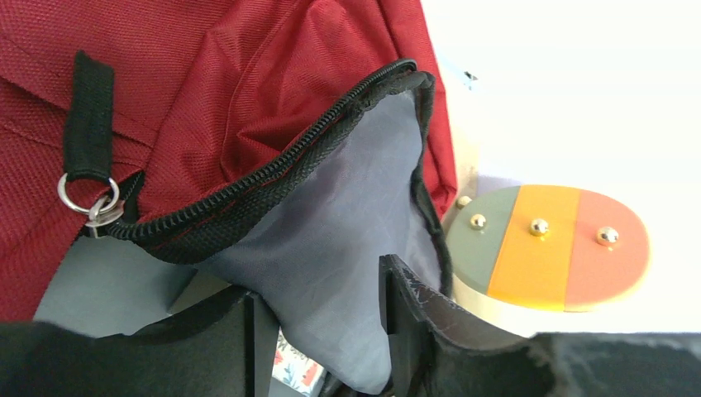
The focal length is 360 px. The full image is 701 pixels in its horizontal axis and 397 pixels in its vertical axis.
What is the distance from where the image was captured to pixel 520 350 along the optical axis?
0.04 m

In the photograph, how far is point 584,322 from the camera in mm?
372

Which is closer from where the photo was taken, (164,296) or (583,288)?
(164,296)

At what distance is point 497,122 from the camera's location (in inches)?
26.56

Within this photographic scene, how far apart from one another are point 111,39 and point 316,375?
8.98 inches

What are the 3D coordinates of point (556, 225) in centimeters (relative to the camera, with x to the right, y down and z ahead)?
(26.2, 3.0, 46.0)

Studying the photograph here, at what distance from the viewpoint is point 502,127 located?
0.67 metres

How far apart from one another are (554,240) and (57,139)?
0.48m

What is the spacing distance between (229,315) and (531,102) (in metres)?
0.69

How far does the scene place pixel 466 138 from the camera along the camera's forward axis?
61.5 cm

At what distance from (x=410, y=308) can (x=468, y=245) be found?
16.50 inches

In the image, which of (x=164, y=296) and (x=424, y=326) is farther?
(x=164, y=296)

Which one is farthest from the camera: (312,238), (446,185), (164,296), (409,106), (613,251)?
(613,251)

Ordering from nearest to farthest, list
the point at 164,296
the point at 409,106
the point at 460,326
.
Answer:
the point at 460,326
the point at 164,296
the point at 409,106

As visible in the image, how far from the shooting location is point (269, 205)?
125 millimetres

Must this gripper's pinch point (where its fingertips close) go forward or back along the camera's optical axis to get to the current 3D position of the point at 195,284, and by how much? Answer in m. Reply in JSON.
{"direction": "forward", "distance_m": 0.040}

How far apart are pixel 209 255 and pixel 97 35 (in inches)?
3.60

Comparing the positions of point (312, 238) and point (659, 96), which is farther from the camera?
point (659, 96)

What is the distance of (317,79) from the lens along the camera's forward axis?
0.707ft

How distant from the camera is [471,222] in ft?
1.64

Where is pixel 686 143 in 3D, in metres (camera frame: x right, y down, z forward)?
(0.490, -0.087, 0.521)

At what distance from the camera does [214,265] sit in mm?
123

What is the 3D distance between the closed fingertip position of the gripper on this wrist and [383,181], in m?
0.08

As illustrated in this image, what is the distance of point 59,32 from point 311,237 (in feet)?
0.37

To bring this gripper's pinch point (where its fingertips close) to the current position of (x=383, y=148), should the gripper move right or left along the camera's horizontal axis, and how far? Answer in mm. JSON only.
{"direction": "right", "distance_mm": 24}

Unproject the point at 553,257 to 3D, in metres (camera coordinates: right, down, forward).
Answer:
(0.237, 0.067, 0.423)

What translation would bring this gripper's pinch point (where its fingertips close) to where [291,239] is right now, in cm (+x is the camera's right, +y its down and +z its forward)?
(-1.8, -1.0, -0.8)
